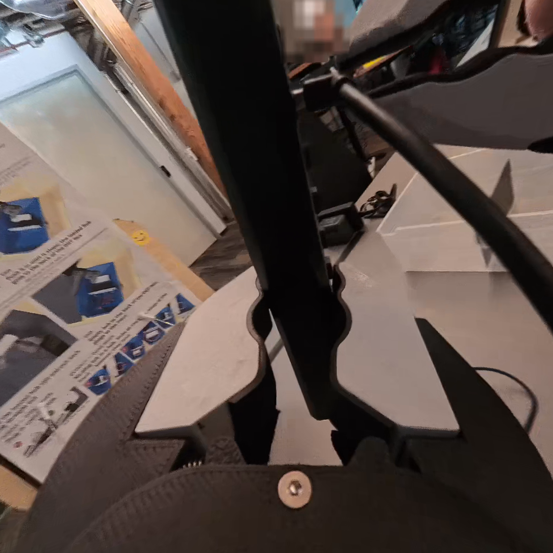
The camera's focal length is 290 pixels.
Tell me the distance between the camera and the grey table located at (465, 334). 13.8 inches
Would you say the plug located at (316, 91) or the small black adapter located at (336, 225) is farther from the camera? The small black adapter
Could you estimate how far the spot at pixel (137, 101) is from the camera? 168.5 inches
